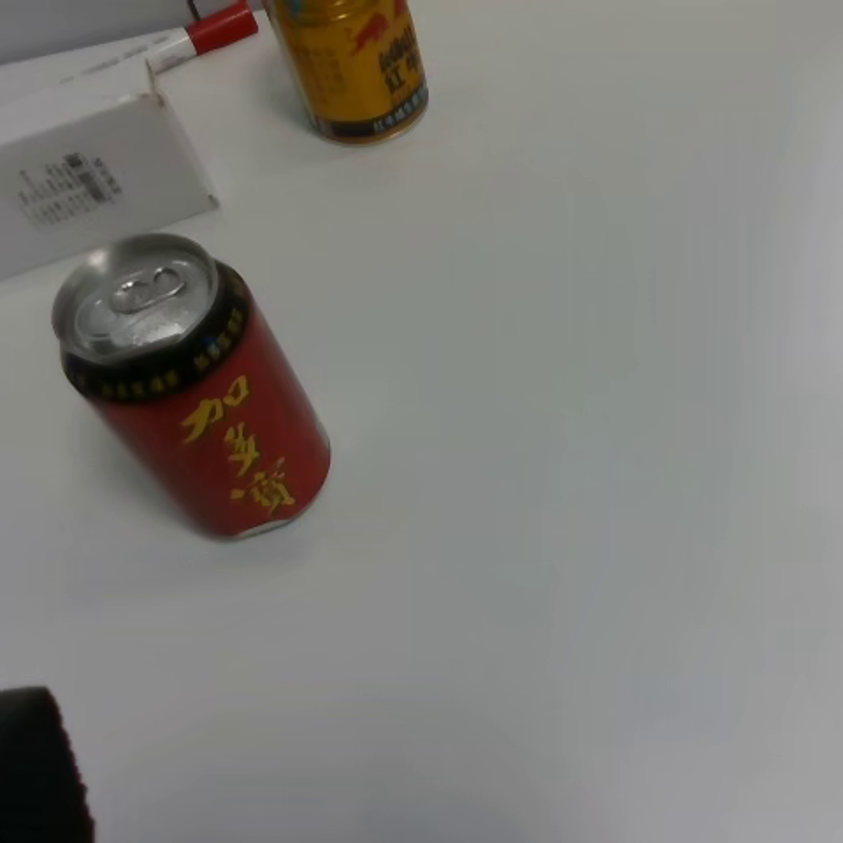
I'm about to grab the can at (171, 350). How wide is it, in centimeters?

The can at (171, 350): about 6 centimeters.

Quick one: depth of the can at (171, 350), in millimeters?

It's 337 millimeters away.

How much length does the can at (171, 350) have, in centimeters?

I make the can at (171, 350) about 12 centimeters.

